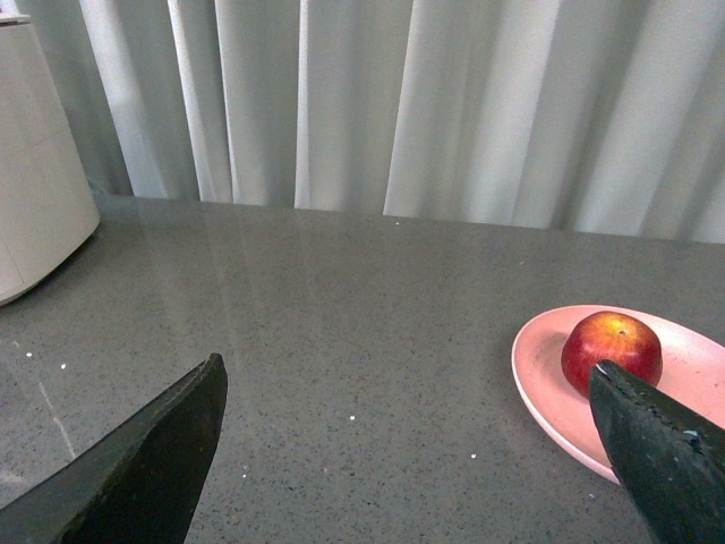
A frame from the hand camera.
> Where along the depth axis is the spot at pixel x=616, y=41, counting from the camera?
57 cm
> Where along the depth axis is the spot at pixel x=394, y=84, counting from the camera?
64 cm
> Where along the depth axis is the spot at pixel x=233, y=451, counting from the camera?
36 cm
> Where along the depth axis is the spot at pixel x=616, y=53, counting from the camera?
58 cm
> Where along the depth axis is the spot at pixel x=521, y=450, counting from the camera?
36 cm
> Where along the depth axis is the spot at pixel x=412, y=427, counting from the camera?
38 cm
